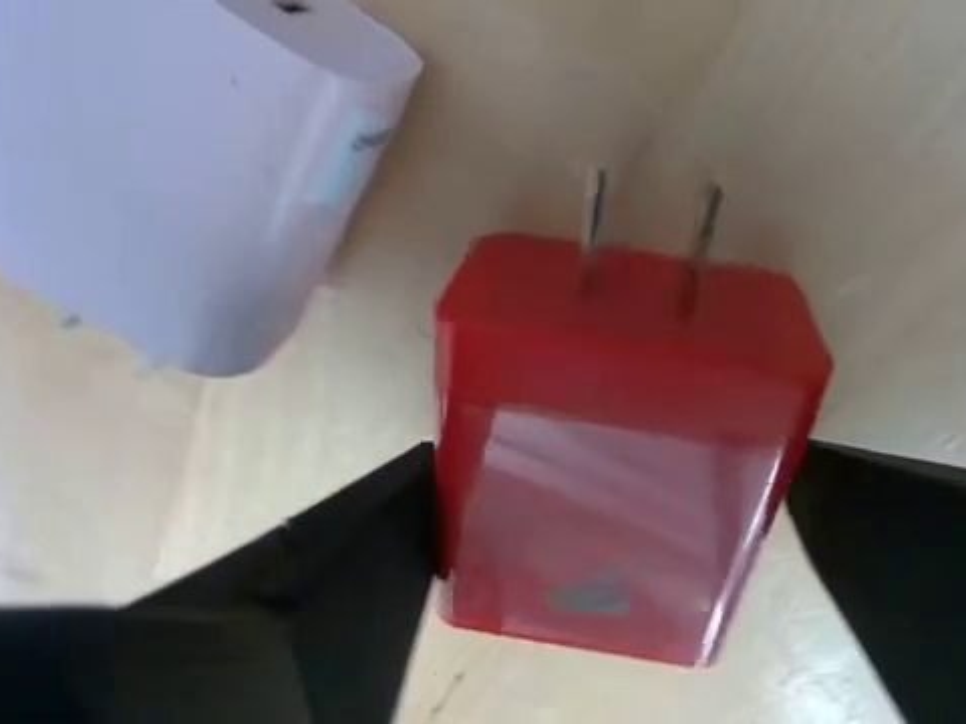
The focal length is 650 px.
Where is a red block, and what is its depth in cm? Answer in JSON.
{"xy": [614, 453], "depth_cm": 8.4}
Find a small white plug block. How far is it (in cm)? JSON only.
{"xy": [162, 171], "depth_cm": 6.6}
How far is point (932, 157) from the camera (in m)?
0.080
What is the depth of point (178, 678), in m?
0.043
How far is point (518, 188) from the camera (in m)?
0.089
